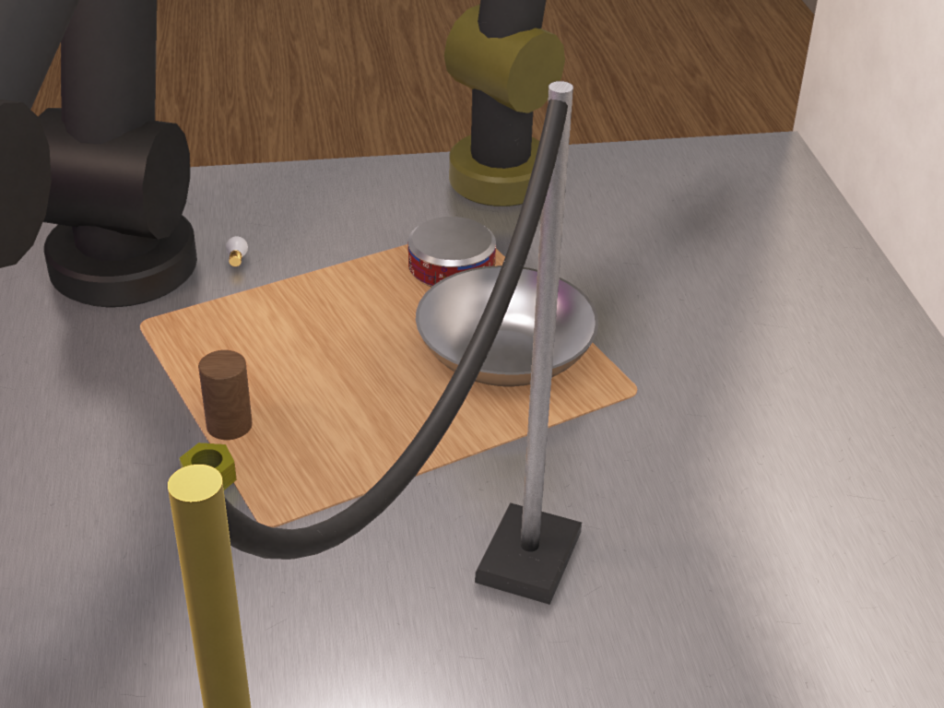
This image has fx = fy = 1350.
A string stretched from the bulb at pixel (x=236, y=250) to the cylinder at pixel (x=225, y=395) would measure 0.27 m.
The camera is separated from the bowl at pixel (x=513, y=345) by 1.22 m.
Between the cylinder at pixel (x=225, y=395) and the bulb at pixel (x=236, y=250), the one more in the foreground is the cylinder.
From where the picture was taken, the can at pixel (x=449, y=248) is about 1.29 m away.
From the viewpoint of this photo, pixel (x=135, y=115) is 1.21 m away.
